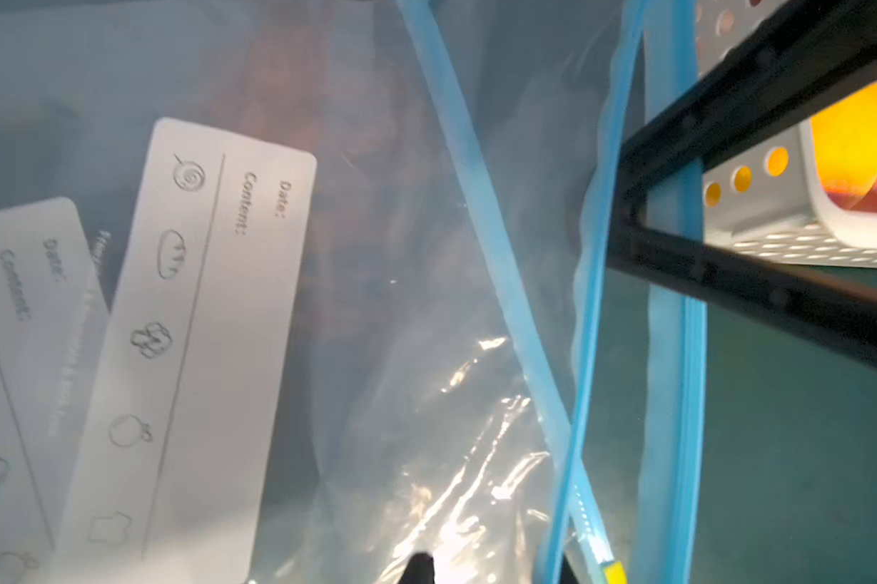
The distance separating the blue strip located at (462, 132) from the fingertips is 5.7 in.
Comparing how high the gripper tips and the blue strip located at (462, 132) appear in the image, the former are lower.
